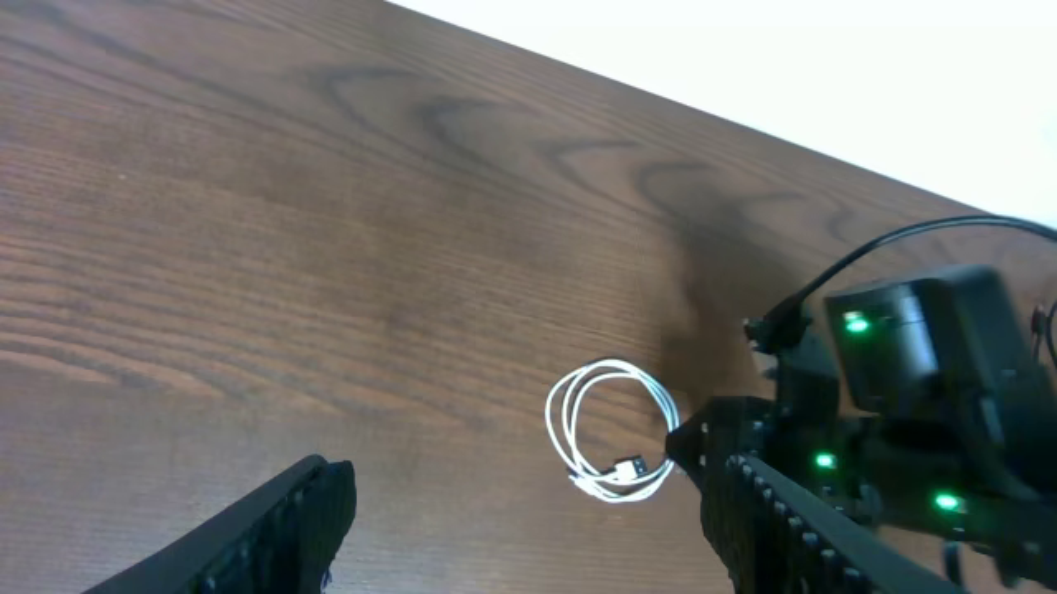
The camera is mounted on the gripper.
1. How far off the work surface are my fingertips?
~30.3 cm.
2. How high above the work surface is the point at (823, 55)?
~10.9 cm.
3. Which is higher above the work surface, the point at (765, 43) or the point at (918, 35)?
The point at (918, 35).
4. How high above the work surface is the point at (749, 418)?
~13.4 cm.
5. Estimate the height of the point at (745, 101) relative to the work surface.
~3.1 cm.
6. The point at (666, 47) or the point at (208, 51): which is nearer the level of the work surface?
The point at (208, 51).
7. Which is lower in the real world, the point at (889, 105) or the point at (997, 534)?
The point at (889, 105).
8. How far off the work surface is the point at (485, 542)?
~0.0 cm.
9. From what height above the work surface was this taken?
~39.8 cm.
